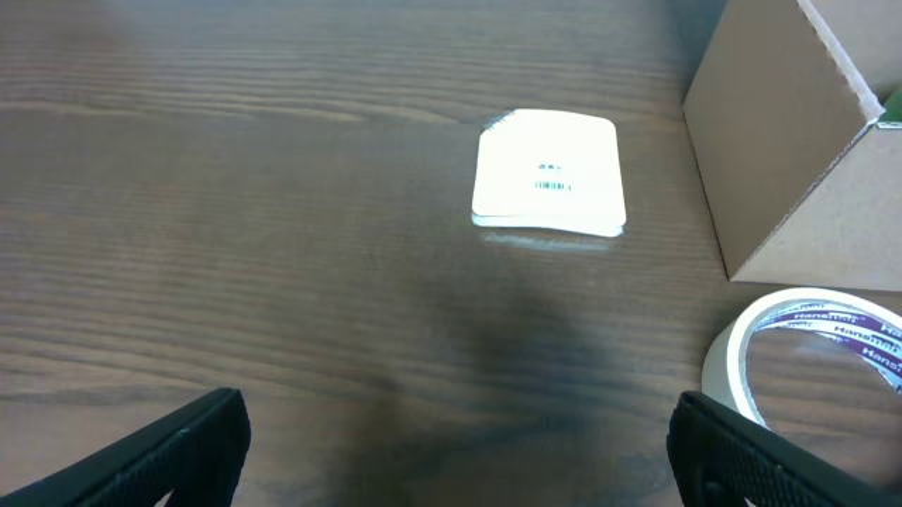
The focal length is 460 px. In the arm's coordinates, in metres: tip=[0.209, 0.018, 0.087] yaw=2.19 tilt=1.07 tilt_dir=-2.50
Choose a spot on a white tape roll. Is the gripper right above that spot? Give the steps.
White tape roll: pixel (828, 311)
Spot straight below the gripper: (458, 488)
Error right in the picture ≈ 0.157 m
Error up in the picture ≈ 0.065 m
Picture right, in the arm's axes = (cos(yaw), sin(yaw)) = (cos(2.19), sin(2.19)) = (-0.580, 0.814)
Picture up, in the arm's axes = (-sin(yaw), cos(yaw)) = (-0.814, -0.580)
Move = error right × picture right + error up × picture up = 0.157 × (-0.580, 0.814) + 0.065 × (-0.814, -0.580) = (-0.144, 0.090) m
Goal = tip + move = (0.209, 0.018) + (-0.144, 0.090) = (0.065, 0.108) m
Length of the move = √((-0.144)² + 0.090²) = 0.170 m
Lined up (within 0.02 m)? 0.170 ≥ 0.02, so no
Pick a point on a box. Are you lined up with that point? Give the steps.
Box: pixel (797, 145)
Spot straight below the gripper: (458, 488)
Error right in the picture ≈ 0.132 m
Error up in the picture ≈ 0.110 m
Picture right, in the arm's axes = (cos(yaw), sin(yaw)) = (cos(2.19), sin(2.19)) = (-0.580, 0.814)
Picture up, in the arm's axes = (-sin(yaw), cos(yaw)) = (-0.814, -0.580)
Move = error right × picture right + error up × picture up = 0.132 × (-0.580, 0.814) + 0.110 × (-0.814, -0.580) = (-0.166, 0.044) m
Goal = tip + move = (0.209, 0.018) + (-0.166, 0.044) = (0.043, 0.062) m
Length of the move = √((-0.166)² + 0.044²) = 0.172 m
Lined up (within 0.02 m)? 0.172 ≥ 0.02, so no
